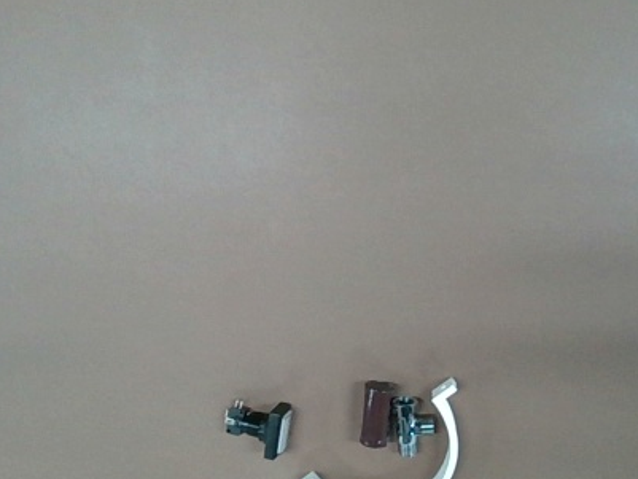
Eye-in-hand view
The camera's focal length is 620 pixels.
Q: Estimate depth: the point at column 18, row 54. No need to be exact.
A: About 24in.
Q: Estimate depth: the point at column 247, row 280. No need to be exact.
A: About 24in.
Q: Estimate depth: the point at column 220, row 252. No need to be exact.
A: About 24in.
Q: Estimate depth: the point at column 559, row 116. No need to be exact.
A: About 22in.
Q: Estimate depth: the point at column 602, row 97. No need to be exact.
A: About 22in.
Q: Estimate depth: the point at column 618, row 169. No need to be exact.
A: About 22in.
